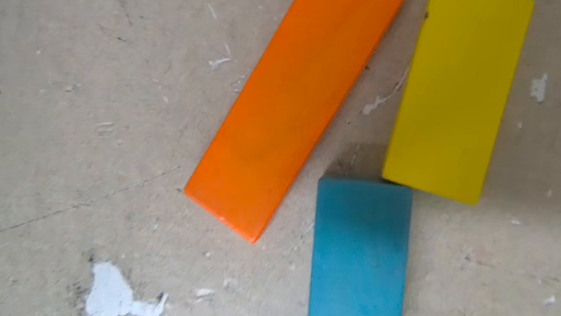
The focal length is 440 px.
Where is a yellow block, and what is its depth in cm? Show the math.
Pixel: (472, 33)
Opposite edges: (409, 75), (505, 102)
Apparent span = sqrt((505 - 409)**2 + (102 - 75)**2) = 100 px
Physical span ~ 2.9 cm
Depth = focal length * physical span / apparent span = 440 * 2.9 / 100 = 12.8 cm
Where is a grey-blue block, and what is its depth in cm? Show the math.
Pixel: (363, 211)
Opposite edges: (311, 276), (404, 285)
Apparent span = sqrt((404 - 311)**2 + (285 - 276)**2) = 93 px
Physical span ~ 2.9 cm
Depth = focal length * physical span / apparent span = 440 * 2.9 / 93 = 13.7 cm
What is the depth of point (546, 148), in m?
0.147
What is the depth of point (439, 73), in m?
0.134
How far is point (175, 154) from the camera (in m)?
0.159
